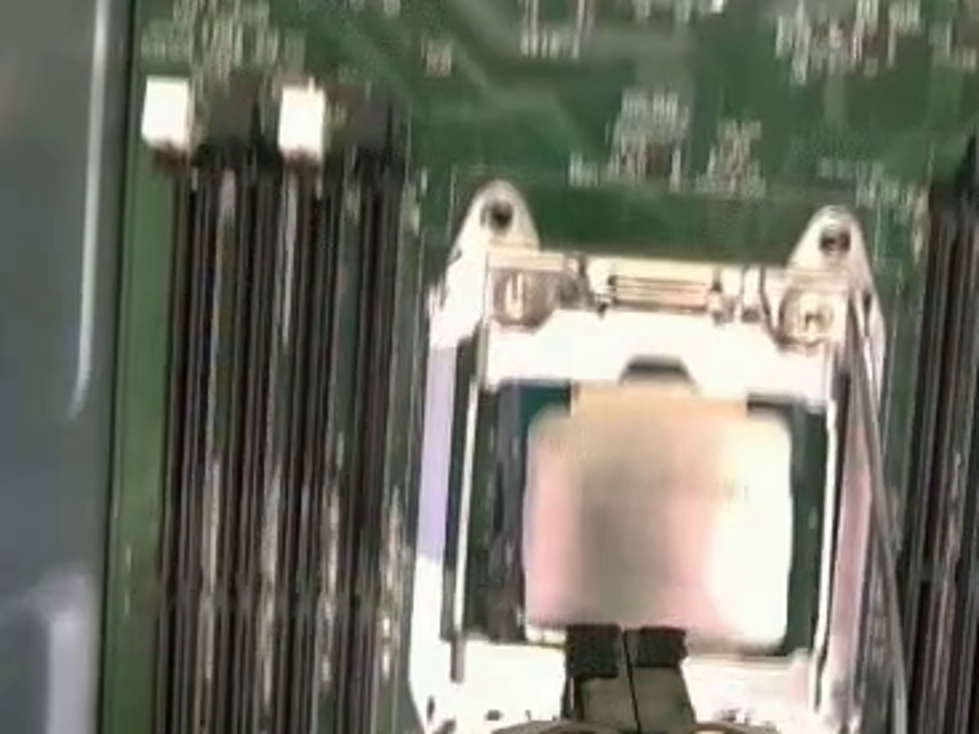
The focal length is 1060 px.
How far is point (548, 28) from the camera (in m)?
0.175
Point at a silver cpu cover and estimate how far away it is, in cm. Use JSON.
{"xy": [641, 457], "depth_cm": 17.0}
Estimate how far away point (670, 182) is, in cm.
17.6
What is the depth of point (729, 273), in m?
0.172
